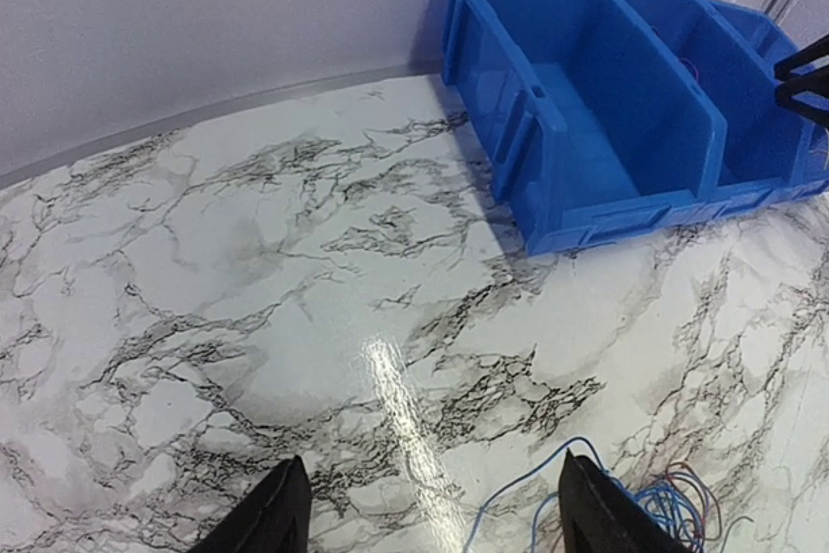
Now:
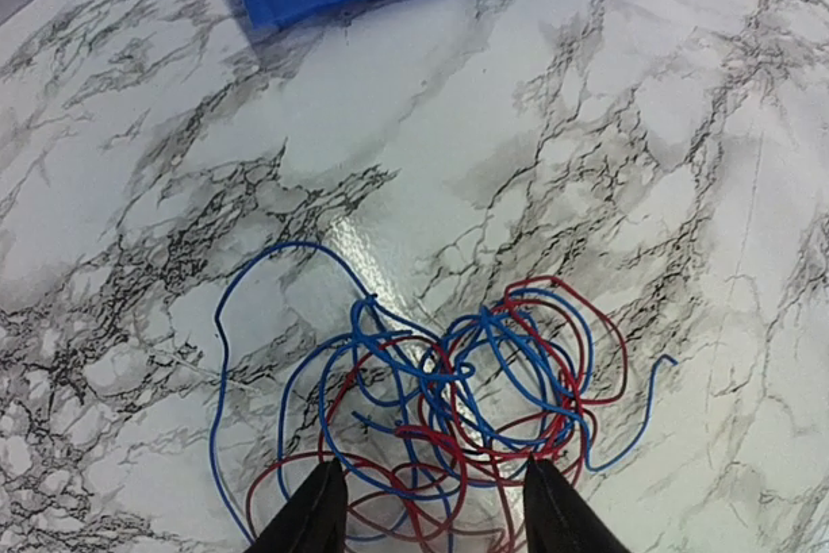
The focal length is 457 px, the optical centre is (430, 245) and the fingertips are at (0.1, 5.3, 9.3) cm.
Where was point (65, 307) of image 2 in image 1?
[332, 436]
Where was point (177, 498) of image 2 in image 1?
out of view
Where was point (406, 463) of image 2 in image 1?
out of view
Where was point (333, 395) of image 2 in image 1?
[553, 527]
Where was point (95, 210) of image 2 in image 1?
[367, 360]
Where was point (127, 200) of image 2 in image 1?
[402, 362]
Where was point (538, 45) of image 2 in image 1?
[689, 297]
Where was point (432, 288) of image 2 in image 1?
[618, 464]
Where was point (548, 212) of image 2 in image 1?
[685, 421]
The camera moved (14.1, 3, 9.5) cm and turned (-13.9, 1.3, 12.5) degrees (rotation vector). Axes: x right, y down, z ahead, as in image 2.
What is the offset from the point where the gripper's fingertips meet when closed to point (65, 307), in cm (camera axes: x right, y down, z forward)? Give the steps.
Same point in image 1: (332, 436)
Lens distortion: too large to triangulate
Depth ~ 18.1 cm
Right of the camera ~ -18.7 cm
Down from the camera ~ 3.2 cm
Offset = (right, down, depth) - fingertips = (-18.7, 3.2, 18.1) - (0.1, 5.3, 9.3) = (-18.8, -2.1, 8.8) cm
Would the fingertips close on that exact spot? no
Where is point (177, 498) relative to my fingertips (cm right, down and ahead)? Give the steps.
Same point in image 1: out of view, so can't triangulate
Depth ~ 16.1 cm
Right of the camera ~ -11.3 cm
Down from the camera ~ 11.3 cm
Offset = (right, down, depth) - fingertips = (-11.3, 11.3, 16.1) - (0.1, 5.3, 9.3) = (-11.4, 6.0, 6.8) cm
Would the fingertips close on that exact spot? no
